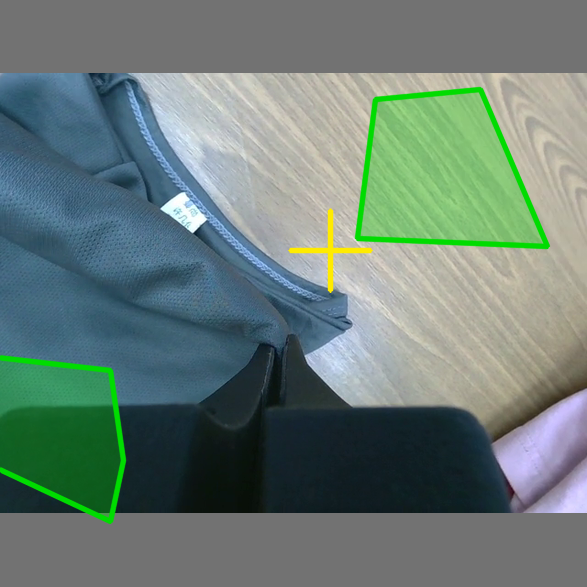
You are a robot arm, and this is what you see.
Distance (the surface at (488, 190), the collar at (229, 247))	171 millimeters
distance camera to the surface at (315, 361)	226 millimeters
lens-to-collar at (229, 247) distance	203 millimeters
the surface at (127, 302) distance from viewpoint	167 millimeters
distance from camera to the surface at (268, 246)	215 millimeters
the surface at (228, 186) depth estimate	208 millimeters
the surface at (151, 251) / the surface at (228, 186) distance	97 millimeters
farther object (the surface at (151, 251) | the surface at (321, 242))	the surface at (321, 242)
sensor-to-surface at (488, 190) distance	234 millimeters
